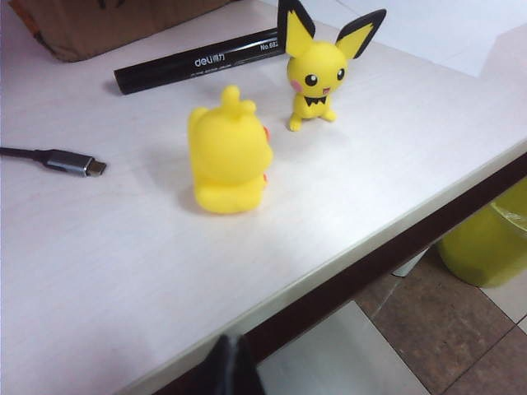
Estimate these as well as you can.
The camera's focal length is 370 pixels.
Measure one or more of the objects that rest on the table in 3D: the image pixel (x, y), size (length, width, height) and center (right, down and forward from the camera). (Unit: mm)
1. yellow rubber duck: [230, 152]; [40, 29, 59]; [-19, -16, 173] mm

